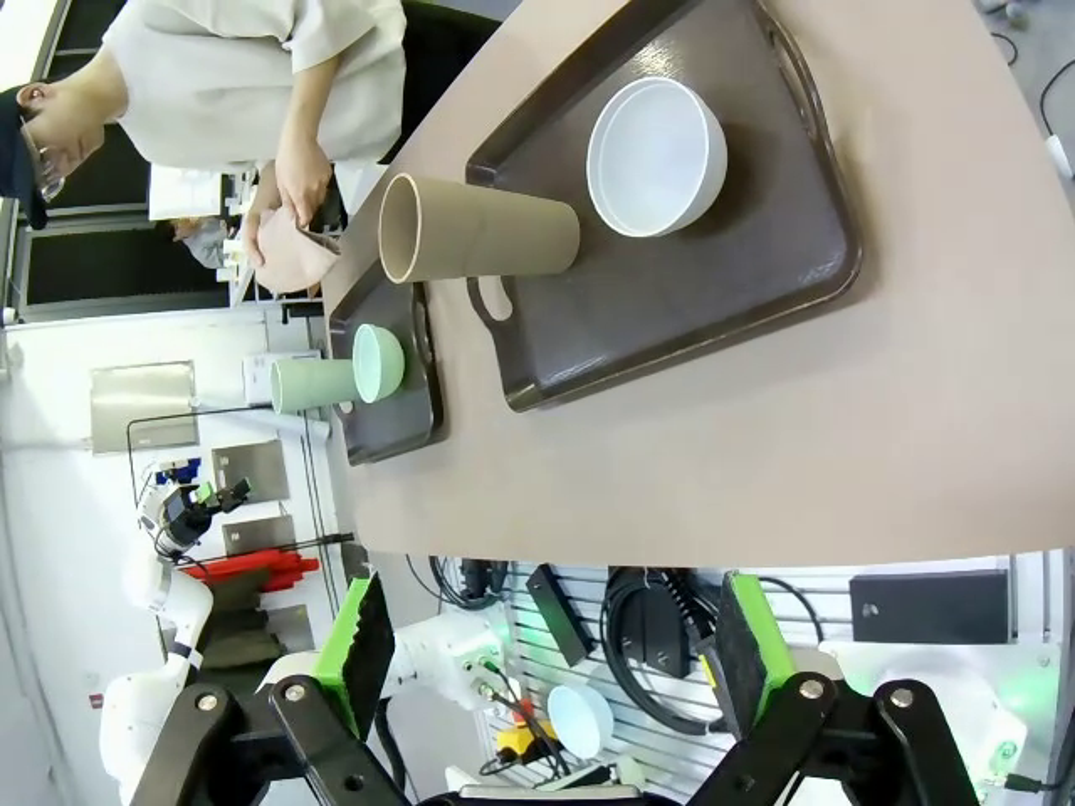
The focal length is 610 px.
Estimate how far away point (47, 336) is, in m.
2.962
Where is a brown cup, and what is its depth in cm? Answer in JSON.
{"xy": [442, 230], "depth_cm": 43.6}
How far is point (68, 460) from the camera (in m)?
3.033
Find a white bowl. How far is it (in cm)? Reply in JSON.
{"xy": [659, 150], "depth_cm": 42.6}
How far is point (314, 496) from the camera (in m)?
4.120
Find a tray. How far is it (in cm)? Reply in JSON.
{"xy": [644, 303], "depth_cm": 47.8}
